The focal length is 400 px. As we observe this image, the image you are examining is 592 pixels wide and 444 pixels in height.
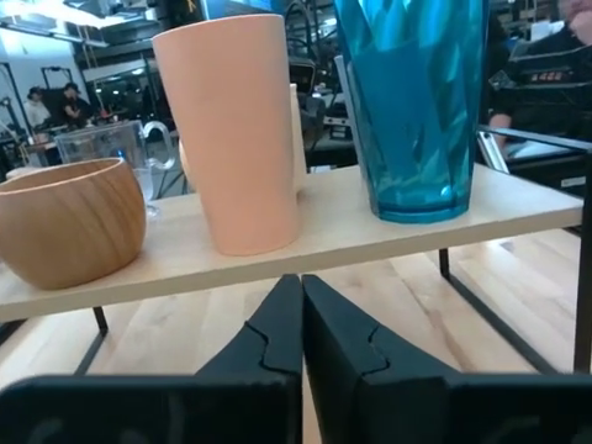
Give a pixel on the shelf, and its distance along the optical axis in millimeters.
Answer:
(342, 222), 275 millimeters

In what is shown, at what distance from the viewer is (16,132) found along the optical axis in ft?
12.800

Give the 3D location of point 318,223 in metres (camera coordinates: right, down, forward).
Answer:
(0.015, 0.001, 0.279)

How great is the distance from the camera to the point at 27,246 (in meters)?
0.214

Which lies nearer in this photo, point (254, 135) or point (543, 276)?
point (254, 135)

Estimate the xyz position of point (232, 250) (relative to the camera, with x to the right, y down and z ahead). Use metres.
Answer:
(-0.040, 0.018, 0.249)

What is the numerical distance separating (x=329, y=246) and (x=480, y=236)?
0.089 metres

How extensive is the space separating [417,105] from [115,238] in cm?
19.5

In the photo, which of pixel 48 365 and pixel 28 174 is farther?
pixel 48 365

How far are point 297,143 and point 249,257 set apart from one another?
0.135 m

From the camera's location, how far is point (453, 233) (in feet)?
0.797

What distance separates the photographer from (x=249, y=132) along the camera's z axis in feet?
0.717

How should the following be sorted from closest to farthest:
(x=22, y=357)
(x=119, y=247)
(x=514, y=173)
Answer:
(x=119, y=247), (x=22, y=357), (x=514, y=173)

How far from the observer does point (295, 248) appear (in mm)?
248

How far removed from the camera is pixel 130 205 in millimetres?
243

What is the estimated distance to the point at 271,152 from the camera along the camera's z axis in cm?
23.0

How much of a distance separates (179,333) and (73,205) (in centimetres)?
24.7

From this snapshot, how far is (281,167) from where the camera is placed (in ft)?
0.782
